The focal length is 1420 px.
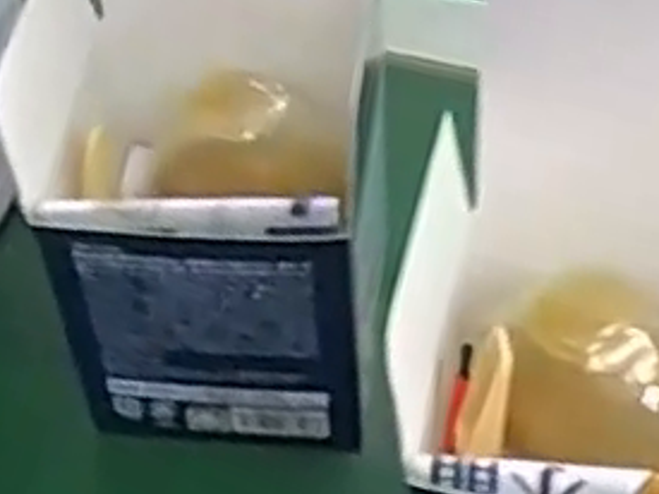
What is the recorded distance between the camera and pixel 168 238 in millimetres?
358

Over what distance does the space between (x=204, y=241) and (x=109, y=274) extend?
28mm

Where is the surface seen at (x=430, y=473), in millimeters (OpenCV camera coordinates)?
(21, 47, 295)

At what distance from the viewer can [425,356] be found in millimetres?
308

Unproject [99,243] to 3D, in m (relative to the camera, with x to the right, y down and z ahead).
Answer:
(-0.059, -0.001, 0.361)

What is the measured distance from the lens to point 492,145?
1.079 ft

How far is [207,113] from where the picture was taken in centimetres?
37.9

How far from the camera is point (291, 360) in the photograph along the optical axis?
38.3cm

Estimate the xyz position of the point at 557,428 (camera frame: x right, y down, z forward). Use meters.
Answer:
(0.052, 0.041, 0.328)

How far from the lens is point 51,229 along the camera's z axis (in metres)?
0.36

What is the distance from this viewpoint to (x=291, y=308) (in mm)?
367

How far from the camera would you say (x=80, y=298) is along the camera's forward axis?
1.228 feet

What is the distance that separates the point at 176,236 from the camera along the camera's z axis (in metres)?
0.36
